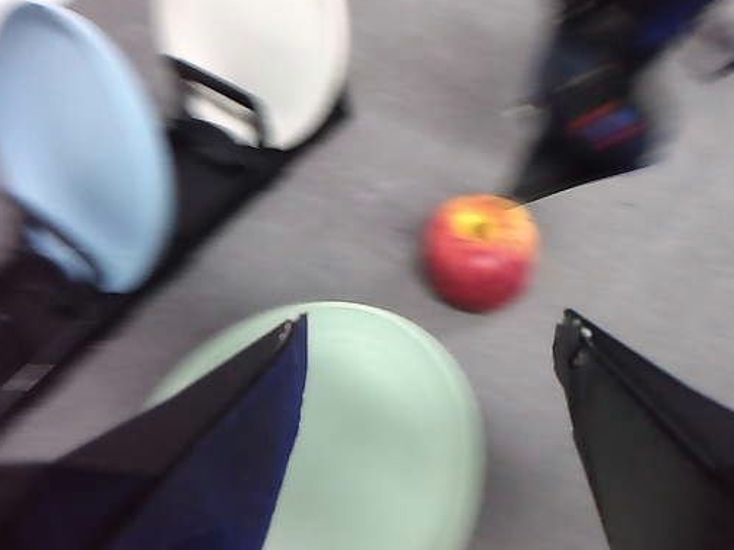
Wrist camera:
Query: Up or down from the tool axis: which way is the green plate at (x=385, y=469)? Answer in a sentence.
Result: Go down.
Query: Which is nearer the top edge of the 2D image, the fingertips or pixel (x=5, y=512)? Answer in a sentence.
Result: The fingertips are closer to the top edge than pixel (x=5, y=512).
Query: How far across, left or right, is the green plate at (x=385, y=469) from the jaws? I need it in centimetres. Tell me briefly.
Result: Probably 2.8 centimetres to the left.
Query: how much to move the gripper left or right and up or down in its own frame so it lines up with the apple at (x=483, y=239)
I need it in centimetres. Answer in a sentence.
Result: Shift 3.1 centimetres to the right and 9.4 centimetres down.
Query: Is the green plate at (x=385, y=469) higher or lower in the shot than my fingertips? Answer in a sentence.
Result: The green plate at (x=385, y=469) is lower in the shot.
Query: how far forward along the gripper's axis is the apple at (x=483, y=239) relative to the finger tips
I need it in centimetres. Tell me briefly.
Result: 26.0 centimetres along the approach axis.
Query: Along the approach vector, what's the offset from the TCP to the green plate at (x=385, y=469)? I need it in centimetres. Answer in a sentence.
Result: I'd say 19.6 centimetres.
